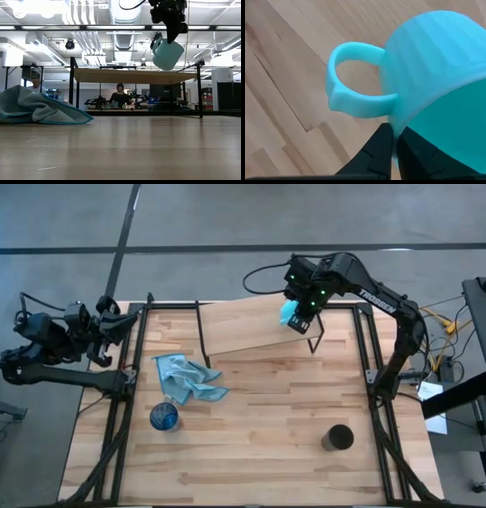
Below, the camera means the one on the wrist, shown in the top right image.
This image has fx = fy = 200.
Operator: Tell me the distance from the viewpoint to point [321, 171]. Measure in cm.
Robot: About 38.5 cm from the camera.
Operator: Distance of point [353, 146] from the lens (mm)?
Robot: It's about 375 mm away.
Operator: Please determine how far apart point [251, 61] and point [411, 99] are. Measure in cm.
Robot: Around 36.9 cm, point to point.
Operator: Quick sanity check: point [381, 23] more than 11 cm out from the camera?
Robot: yes
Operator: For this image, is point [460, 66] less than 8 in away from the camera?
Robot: yes
